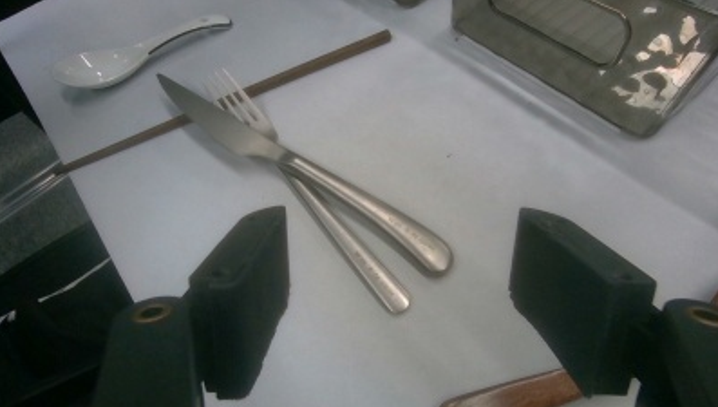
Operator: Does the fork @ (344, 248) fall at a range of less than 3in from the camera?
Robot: No
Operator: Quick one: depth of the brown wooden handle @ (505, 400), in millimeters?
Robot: It's roughly 162mm from the lens.
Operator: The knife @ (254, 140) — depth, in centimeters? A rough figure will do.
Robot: I'd say 24cm.
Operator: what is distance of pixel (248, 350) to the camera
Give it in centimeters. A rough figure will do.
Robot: Roughly 7cm.
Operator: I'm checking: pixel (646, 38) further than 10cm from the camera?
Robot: Yes
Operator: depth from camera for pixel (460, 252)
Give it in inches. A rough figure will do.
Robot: The camera is 8in from pixel (460, 252).
